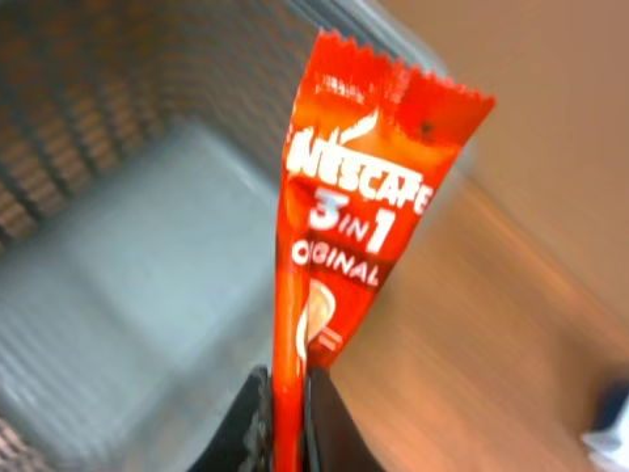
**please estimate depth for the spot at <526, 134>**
Roughly 55.8 centimetres from the viewpoint.

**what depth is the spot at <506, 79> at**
I'd estimate 52.6 centimetres.

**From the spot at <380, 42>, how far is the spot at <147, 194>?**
About 29.4 centimetres apart.

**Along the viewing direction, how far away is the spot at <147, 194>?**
The camera is 46.7 centimetres from the spot at <147, 194>.

